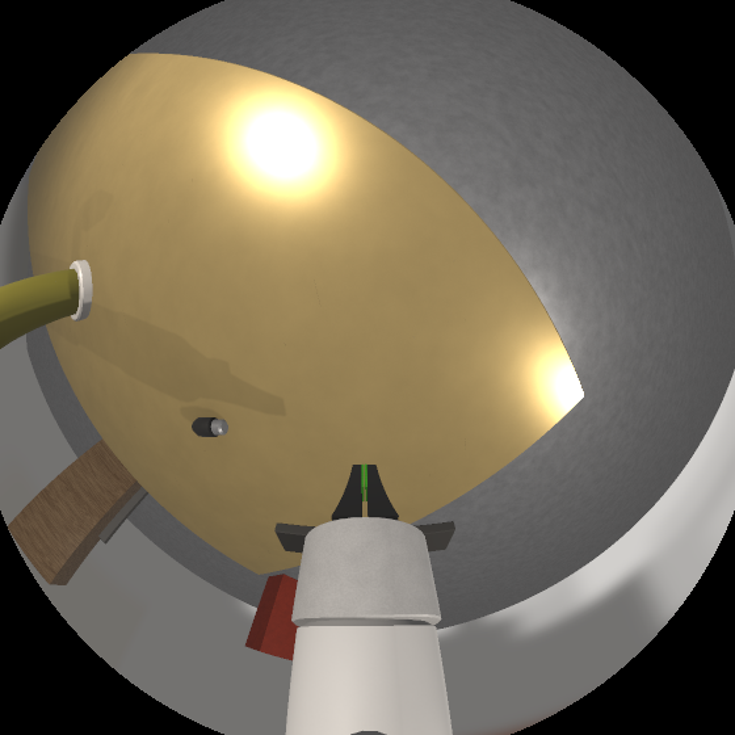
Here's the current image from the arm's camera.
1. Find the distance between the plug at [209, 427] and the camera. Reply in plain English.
The estimated depth of the plug at [209, 427] from the camera is 19 centimeters.
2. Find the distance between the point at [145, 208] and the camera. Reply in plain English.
The estimated depth of the point at [145, 208] from the camera is 14 centimeters.
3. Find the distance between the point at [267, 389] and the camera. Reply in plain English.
The estimated depth of the point at [267, 389] from the camera is 19 centimeters.
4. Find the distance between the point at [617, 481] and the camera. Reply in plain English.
The estimated depth of the point at [617, 481] from the camera is 104 centimeters.
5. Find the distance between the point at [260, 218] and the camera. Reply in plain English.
The estimated depth of the point at [260, 218] from the camera is 15 centimeters.
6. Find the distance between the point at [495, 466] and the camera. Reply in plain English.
The estimated depth of the point at [495, 466] from the camera is 21 centimeters.
